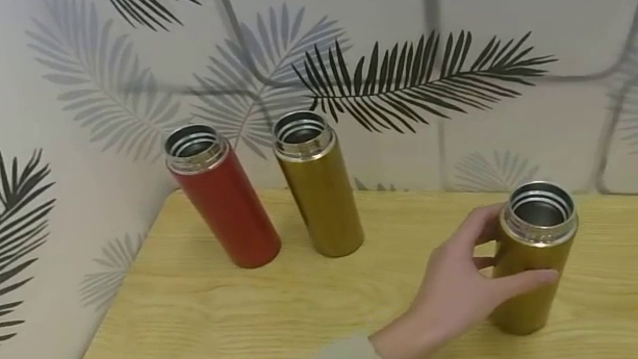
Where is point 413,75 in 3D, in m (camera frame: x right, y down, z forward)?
(0.100, -0.122, 0.566)

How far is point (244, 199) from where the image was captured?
60.6 centimetres

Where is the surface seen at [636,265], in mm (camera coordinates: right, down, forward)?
(357, 107, 555)

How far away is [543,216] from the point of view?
0.423 metres

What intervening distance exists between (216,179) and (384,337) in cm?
25.9

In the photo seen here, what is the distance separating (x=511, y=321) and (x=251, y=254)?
1.030 feet

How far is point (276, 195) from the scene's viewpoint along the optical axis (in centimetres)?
75.2

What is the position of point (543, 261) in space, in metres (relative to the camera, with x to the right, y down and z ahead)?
(0.187, 0.076, 0.425)

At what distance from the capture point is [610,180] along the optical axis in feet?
2.041

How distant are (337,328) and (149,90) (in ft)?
1.202

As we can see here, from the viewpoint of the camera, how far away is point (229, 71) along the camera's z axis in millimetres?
611

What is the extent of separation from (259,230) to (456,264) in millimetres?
287

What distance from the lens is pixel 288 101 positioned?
63.5 cm

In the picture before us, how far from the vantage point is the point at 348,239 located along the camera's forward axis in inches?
25.44

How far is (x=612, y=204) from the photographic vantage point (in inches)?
24.61

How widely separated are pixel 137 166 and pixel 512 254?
0.502 metres

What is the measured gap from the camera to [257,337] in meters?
0.598

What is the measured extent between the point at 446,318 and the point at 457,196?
315 millimetres
